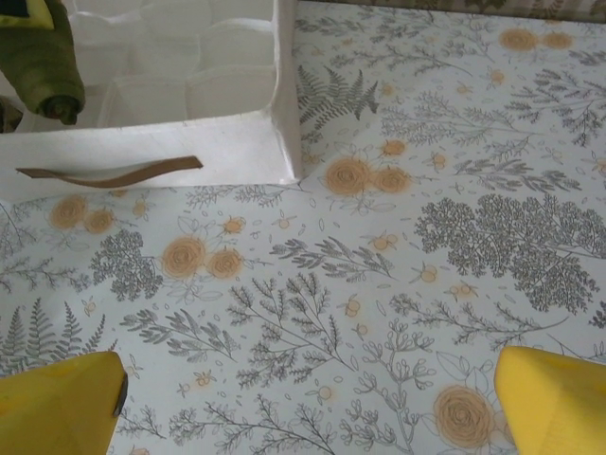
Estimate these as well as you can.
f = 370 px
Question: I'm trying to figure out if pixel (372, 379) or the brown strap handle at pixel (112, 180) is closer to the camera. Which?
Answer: Pixel (372, 379).

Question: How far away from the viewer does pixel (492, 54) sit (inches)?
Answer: 16.3 in.

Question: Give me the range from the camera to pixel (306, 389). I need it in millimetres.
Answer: 277 mm.

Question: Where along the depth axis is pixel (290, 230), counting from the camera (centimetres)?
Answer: 34.1 cm.

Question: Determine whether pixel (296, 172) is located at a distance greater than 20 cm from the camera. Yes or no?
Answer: Yes.

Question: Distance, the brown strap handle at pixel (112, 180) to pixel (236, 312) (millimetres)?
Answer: 162 mm.

